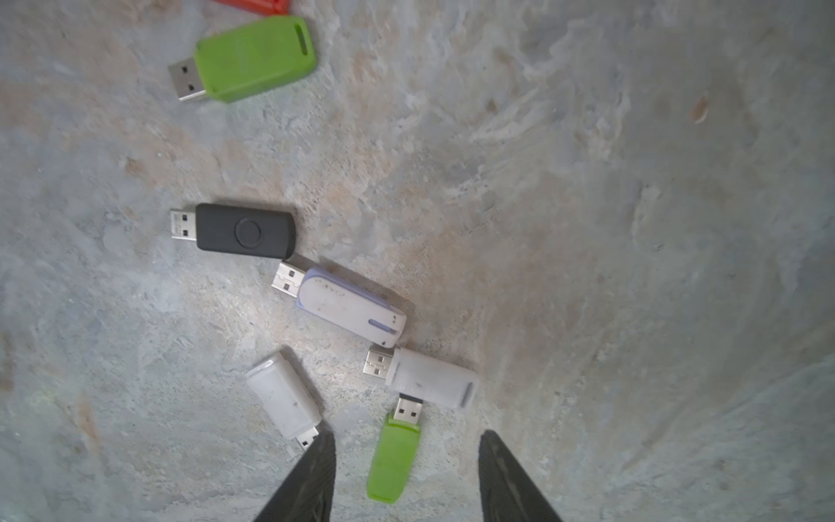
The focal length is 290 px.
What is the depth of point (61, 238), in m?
0.133
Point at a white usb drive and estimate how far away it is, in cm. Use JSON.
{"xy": [335, 299], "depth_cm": 13.1}
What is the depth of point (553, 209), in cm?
13.5
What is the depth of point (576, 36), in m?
0.123
